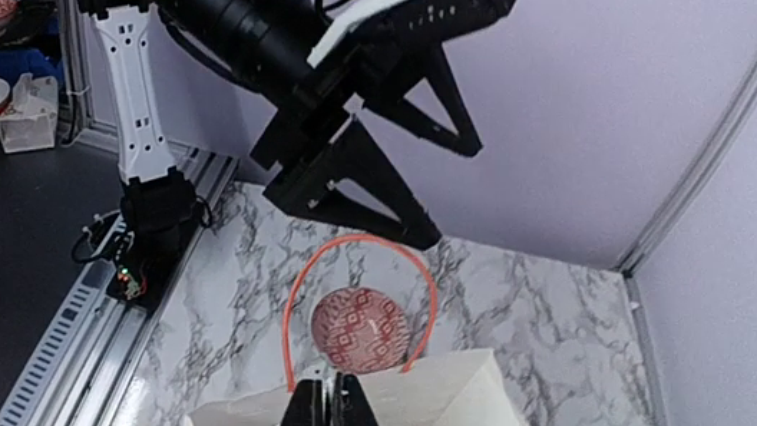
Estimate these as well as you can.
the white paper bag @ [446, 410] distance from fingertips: 32.0 cm.
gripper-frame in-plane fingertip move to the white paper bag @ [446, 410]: 10.0 cm right, 25.6 cm down.
